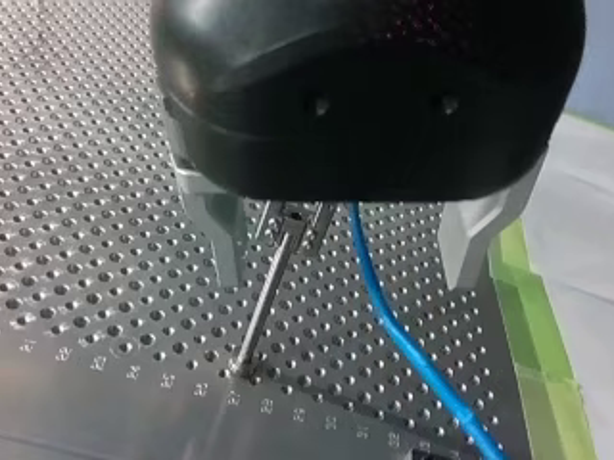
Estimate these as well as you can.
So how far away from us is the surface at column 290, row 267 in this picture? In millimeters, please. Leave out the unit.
444
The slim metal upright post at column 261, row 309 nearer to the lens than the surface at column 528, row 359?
yes
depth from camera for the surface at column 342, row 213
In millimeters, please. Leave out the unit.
511
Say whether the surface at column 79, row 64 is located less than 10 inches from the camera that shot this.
no
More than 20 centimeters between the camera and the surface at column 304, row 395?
yes
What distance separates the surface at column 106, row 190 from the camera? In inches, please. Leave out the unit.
17.5
